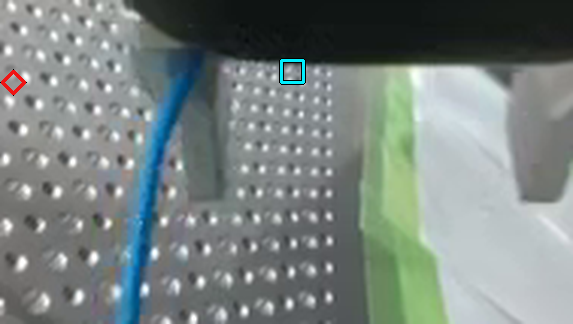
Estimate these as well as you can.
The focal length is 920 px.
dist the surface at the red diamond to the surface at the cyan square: 22.1 cm
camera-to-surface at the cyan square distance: 53.5 cm
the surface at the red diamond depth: 34.1 cm
